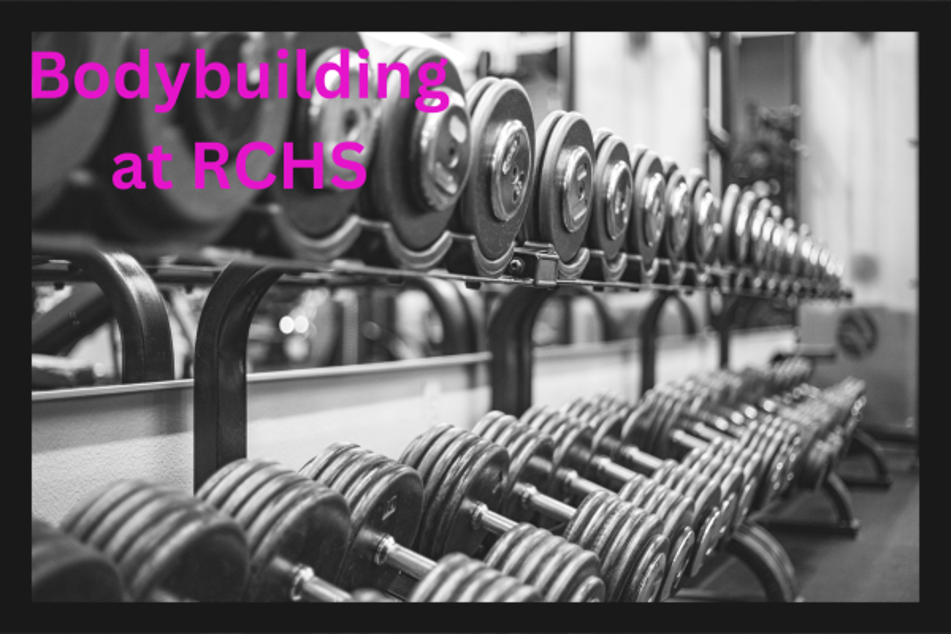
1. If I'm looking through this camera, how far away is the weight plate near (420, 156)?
1.4 m
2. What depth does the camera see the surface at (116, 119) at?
1.2 m
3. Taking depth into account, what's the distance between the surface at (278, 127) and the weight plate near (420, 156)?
0.2 m
